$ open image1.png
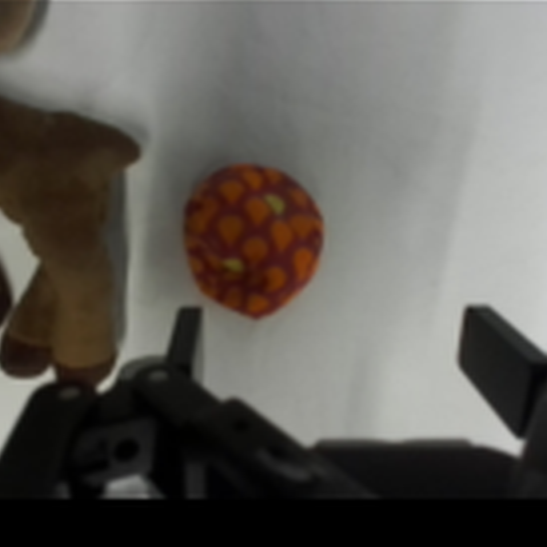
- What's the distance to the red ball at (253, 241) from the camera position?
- 19.5 centimetres from the camera.
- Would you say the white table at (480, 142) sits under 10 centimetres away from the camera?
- no
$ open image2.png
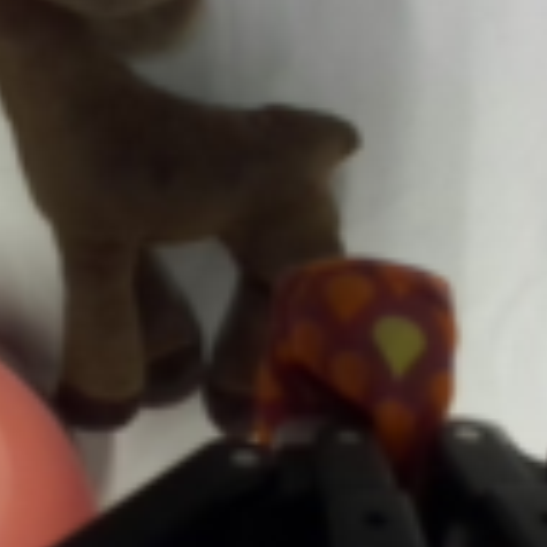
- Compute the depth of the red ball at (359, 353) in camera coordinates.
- The red ball at (359, 353) sits about 13.4 centimetres away.
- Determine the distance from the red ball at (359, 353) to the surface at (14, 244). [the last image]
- roughly 17.4 centimetres
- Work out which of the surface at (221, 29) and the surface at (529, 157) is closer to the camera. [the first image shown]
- That's the surface at (221, 29).
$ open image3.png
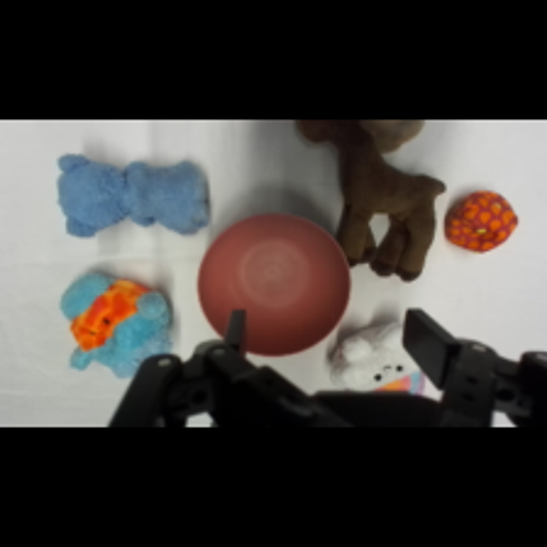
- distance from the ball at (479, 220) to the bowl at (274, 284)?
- Estimated: 24.9 centimetres.
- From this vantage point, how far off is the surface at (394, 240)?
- About 36.4 centimetres from the camera.
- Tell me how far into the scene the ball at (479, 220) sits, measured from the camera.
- Roughly 32.7 centimetres from the viewpoint.
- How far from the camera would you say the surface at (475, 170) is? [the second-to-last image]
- I'd say 28.3 centimetres.
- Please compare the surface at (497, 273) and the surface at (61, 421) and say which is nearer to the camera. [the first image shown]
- That's the surface at (61, 421).
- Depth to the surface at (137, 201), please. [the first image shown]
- That's 23.1 centimetres.
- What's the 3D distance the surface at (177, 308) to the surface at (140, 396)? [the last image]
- Roughly 34.2 centimetres.
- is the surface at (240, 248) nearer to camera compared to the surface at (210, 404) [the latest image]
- no
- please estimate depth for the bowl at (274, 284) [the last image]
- Maybe 39.8 centimetres.
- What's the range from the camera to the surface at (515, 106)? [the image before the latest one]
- It's roughly 28.1 centimetres from the lens.
